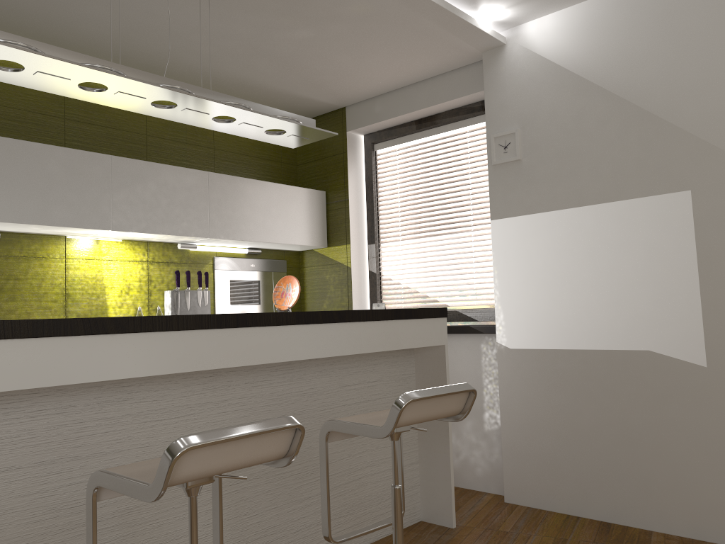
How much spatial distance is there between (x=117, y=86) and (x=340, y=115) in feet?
8.50

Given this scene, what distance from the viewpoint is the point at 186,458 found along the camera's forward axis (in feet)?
4.71

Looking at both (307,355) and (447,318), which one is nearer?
(307,355)

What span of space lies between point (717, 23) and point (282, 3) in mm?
2078

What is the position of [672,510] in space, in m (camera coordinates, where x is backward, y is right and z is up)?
(-3.03, 1.50, -1.15)

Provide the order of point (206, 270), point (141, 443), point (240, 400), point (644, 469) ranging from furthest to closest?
point (206, 270)
point (644, 469)
point (240, 400)
point (141, 443)

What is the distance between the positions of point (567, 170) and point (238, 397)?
2.13m

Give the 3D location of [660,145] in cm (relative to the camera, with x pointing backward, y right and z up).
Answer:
(-311, 147, 63)

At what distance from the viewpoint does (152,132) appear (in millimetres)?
4128

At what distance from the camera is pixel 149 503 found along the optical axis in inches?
87.5

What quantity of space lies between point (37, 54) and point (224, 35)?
1.57 m

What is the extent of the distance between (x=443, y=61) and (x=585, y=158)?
3.71ft

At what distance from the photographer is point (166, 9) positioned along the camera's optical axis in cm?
314

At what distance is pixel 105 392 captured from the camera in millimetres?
2136

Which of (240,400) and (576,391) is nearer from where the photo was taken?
(240,400)

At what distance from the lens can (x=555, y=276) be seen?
346 centimetres

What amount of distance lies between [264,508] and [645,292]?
2.09 metres

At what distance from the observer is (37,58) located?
6.73 feet

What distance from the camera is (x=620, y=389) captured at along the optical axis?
3.21 m

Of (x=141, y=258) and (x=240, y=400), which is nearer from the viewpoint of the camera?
(x=240, y=400)

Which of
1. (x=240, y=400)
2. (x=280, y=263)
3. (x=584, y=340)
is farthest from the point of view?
(x=280, y=263)

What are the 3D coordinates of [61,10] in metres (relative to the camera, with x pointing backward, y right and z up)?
(-3.11, -1.49, 1.29)

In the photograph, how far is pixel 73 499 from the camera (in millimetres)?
2034
